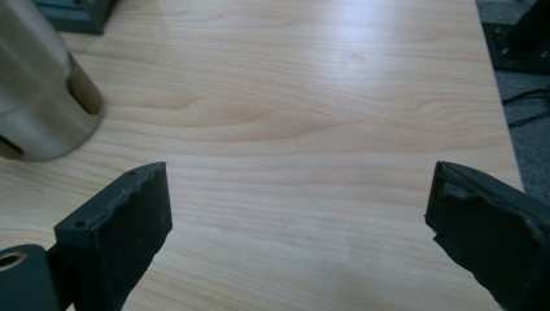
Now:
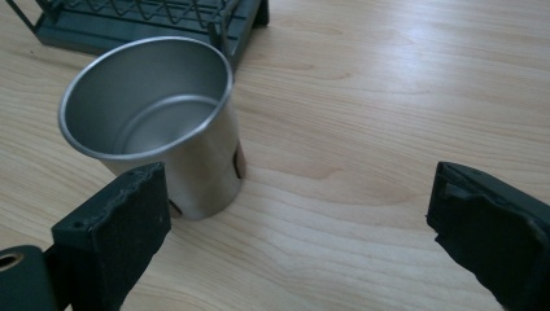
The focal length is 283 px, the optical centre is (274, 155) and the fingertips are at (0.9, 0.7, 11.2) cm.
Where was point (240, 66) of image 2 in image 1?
[111, 18]
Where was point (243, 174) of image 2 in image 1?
[96, 111]
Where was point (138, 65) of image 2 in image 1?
out of view
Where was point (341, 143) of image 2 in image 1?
[205, 75]
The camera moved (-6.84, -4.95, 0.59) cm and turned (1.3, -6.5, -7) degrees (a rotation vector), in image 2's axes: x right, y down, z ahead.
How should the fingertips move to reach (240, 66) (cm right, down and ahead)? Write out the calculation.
Same point in image 1: (111, 18)
Lens distortion: small
With the camera's turn undone = (111, 18) rotated by (-1.3, 6.5, 7) degrees = (169, 17)
Disparity in x = 169 - 240 = -71 px
Pixels from centre = 169 - 274 = -105 px
Depth = (focal length * move right - pixels from centre * move ahead) / disparity = (283 * (-6.84) - (-105) * 0.59) / (-71) = (-1935.72 - (-61.95)) / (-71) = -1873.77 / (-71) = 26.4 cm
Right of the camera = (x - centre x) * depth / focal length = (240 - 274) * 26.4 / 283 = -3.2 cm
Down from the camera = (y - centre y) * depth / focal length = (66 - 155) * 26.4 / 283 = -8.3 cm
From the fingertips = (right, down, depth) - fingertips = (-3.2, -8.3, 26.4) - (0.9, 0.7, 11.2) = (-4.1, -9.0, 15.2) cm
Would closing now pinch that exact spot? no
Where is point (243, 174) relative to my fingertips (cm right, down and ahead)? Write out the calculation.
Same point in image 1: (96, 111)
Lens distortion: small
With the camera's turn undone = (96, 111) rotated by (-1.3, 6.5, 7) degrees = (144, 102)
Disparity in x = 144 - 243 = -99 px
Pixels from centre = 144 - 274 = -130 px
Depth = (focal length * move right - pixels from centre * move ahead) / disparity = (283 * (-6.84) - (-130) * 0.59) / (-99) = (-1935.72 - (-76.7)) / (-99) = -1859.02 / (-99) = 18.8 cm
Right of the camera = (x - centre x) * depth / focal length = (243 - 274) * 18.8 / 283 = -2.1 cm
Down from the camera = (y - centre y) * depth / focal length = (174 - 155) * 18.8 / 283 = 1.3 cm
From the fingertips = (right, down, depth) - fingertips = (-2.1, 1.3, 18.8) - (0.9, 0.7, 11.2) = (-3.0, 0.6, 7.6) cm
Would closing now pinch that exact spot? no
